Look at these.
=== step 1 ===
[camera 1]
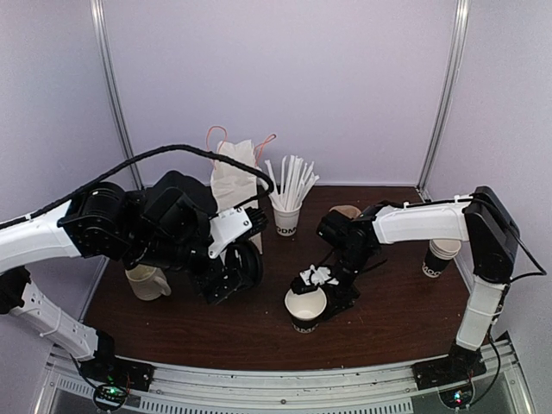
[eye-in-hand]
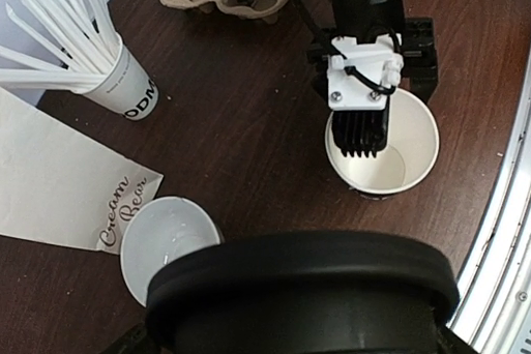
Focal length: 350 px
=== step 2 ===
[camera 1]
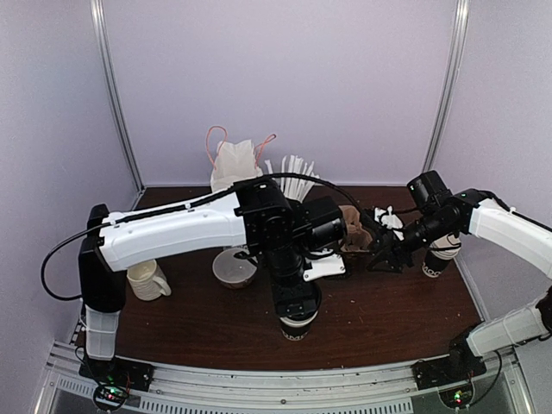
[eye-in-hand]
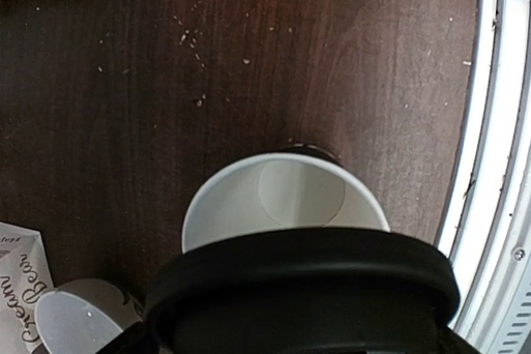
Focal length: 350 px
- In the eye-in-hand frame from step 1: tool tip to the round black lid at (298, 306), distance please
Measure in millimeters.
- 44mm
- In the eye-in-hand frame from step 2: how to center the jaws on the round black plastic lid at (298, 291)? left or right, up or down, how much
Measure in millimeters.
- right: 1mm, up: 41mm
